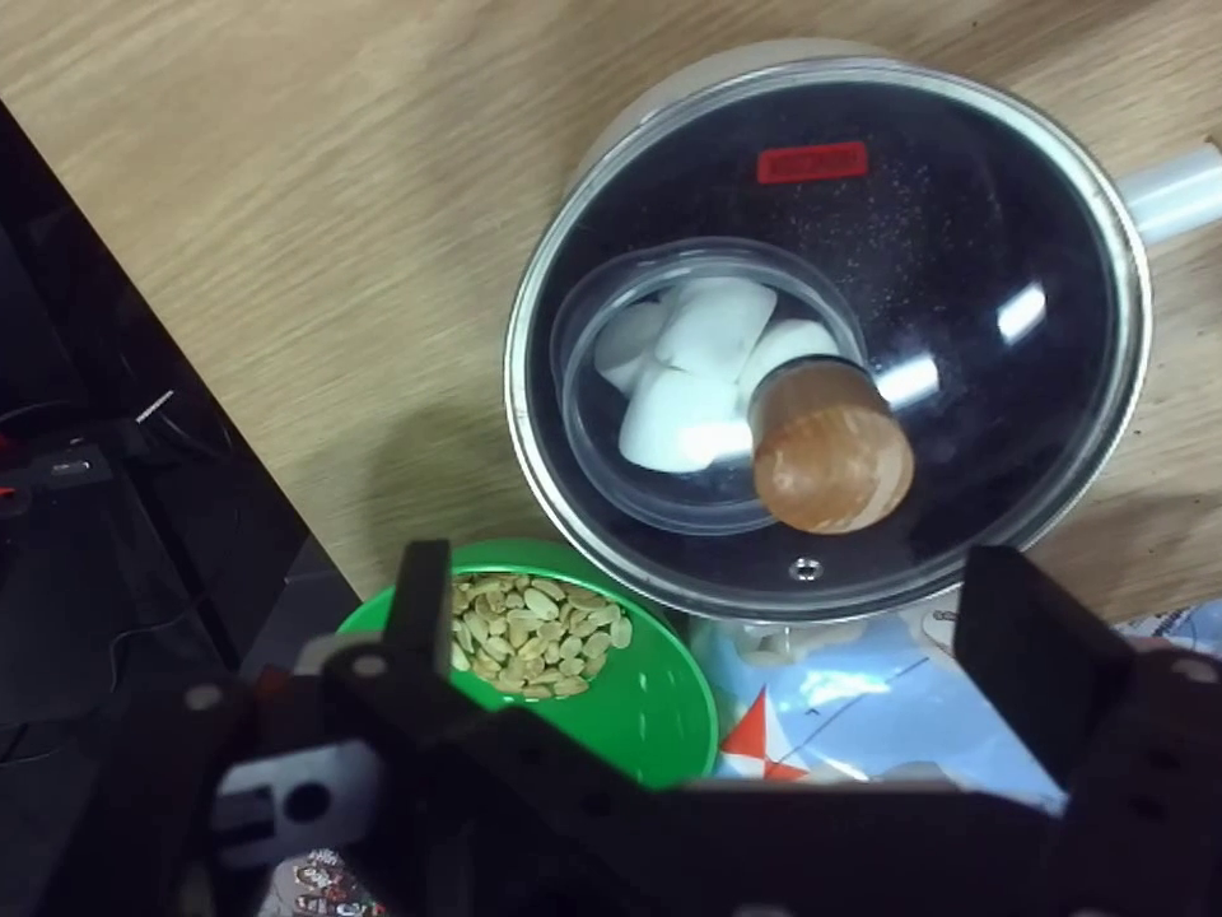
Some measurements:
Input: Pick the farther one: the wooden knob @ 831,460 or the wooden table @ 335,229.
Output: wooden table
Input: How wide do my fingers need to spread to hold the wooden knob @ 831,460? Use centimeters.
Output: 3.2
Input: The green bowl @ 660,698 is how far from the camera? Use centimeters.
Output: 37.1
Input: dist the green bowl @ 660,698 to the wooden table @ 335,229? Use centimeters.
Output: 21.8
